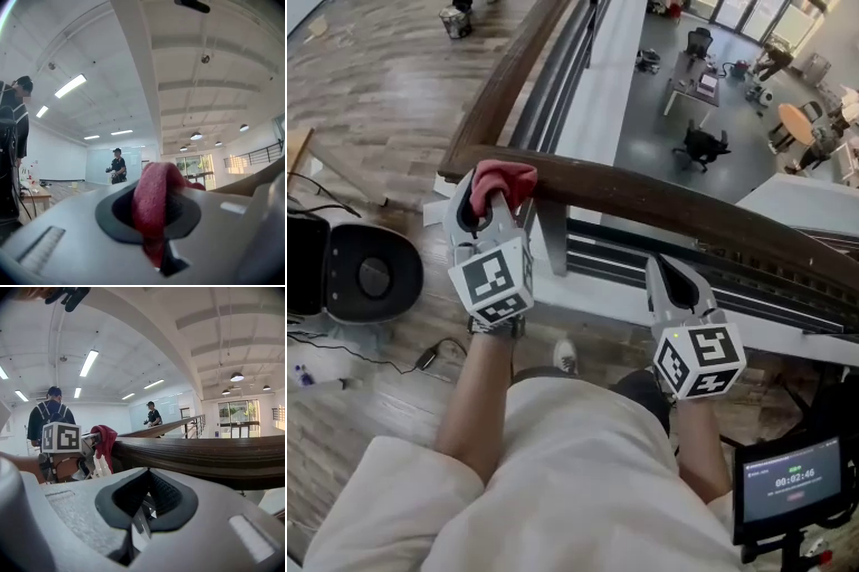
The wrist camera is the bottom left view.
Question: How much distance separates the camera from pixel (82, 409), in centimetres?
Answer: 480.0

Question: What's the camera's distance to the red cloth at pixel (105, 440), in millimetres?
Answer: 282

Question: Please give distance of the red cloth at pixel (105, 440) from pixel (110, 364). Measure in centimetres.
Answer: 411.6

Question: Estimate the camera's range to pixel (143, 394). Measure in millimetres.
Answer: 5889

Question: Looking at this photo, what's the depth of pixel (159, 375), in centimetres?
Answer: 428.0

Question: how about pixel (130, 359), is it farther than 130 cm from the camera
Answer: yep

